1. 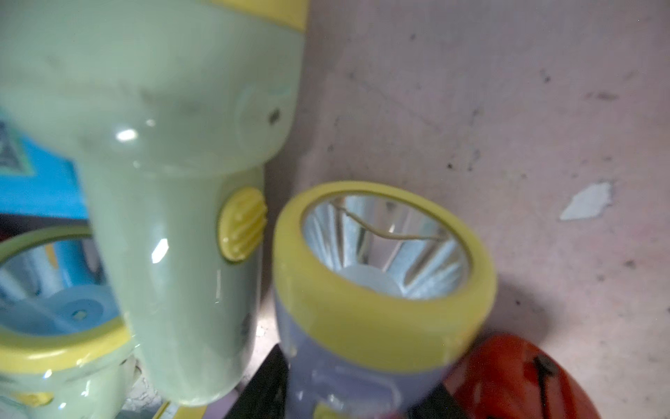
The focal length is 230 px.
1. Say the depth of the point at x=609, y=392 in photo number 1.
3.7 in
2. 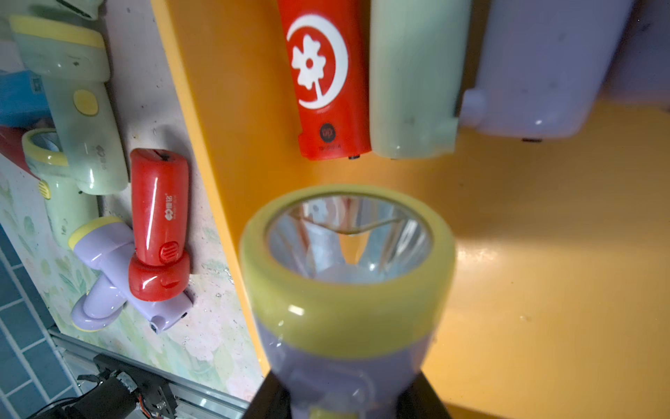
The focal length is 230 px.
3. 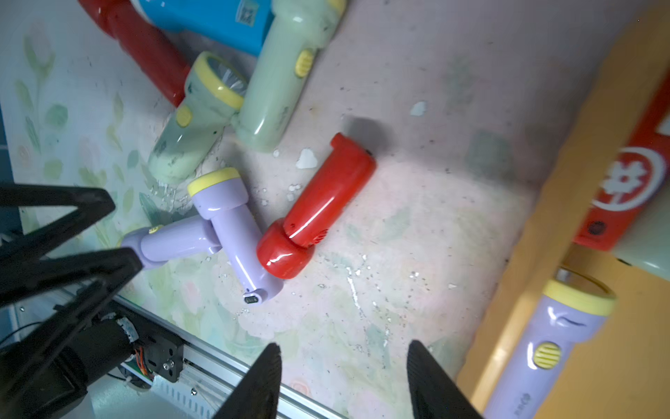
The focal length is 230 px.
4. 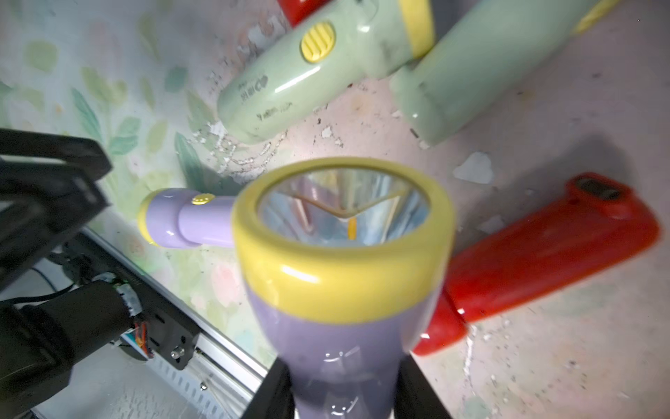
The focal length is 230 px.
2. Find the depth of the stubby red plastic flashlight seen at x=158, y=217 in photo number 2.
7.3 in
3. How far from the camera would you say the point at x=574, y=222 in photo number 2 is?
4.3 in
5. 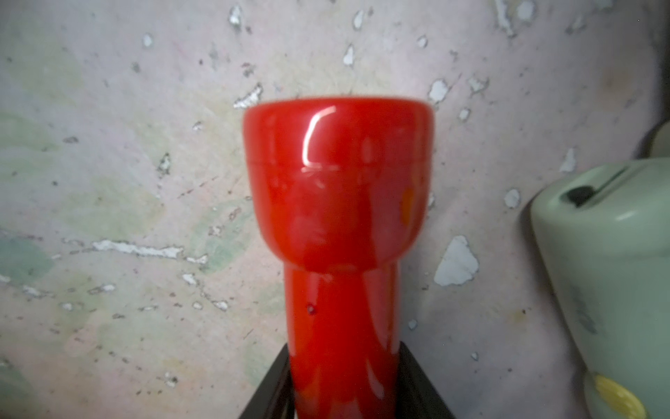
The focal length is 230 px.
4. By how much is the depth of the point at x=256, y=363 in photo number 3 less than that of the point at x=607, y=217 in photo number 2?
0.8 in
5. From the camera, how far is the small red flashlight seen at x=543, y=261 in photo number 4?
4.3 in
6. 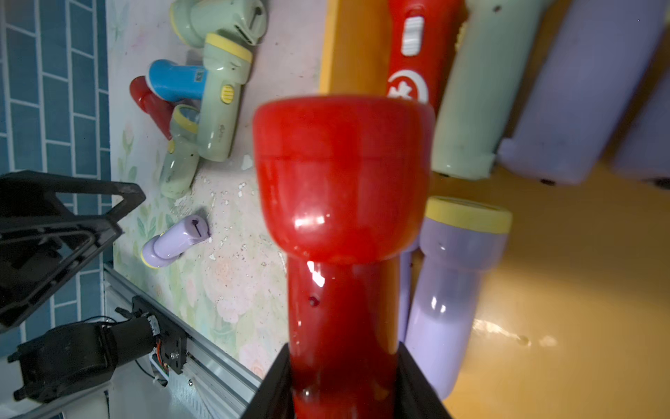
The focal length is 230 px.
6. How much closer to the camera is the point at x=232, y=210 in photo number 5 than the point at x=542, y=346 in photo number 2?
1.6 in
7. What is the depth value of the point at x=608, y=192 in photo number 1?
2.5 in
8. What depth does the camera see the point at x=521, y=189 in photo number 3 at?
6.7 in
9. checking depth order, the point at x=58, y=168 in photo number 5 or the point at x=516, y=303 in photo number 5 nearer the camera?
the point at x=58, y=168 in photo number 5
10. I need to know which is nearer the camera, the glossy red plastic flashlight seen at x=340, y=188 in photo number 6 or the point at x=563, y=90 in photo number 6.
the glossy red plastic flashlight seen at x=340, y=188 in photo number 6
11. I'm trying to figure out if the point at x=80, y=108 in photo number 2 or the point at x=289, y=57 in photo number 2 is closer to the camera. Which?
the point at x=289, y=57 in photo number 2
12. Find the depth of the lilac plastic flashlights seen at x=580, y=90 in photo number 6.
4.1 in
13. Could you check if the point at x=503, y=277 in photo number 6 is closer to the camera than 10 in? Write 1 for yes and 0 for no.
1
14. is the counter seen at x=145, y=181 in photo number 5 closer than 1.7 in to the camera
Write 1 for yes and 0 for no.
0
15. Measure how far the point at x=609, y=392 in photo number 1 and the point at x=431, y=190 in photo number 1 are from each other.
4.3 in
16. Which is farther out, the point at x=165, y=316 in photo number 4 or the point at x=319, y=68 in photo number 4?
the point at x=165, y=316 in photo number 4
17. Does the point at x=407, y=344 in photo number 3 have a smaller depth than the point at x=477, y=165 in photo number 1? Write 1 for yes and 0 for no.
0
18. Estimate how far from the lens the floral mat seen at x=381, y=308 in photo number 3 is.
8.8 in
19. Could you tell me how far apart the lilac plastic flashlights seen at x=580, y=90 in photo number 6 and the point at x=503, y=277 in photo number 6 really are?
4.0 in
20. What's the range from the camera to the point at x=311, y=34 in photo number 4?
4.3 in
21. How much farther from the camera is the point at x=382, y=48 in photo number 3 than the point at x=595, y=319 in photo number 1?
3.9 in
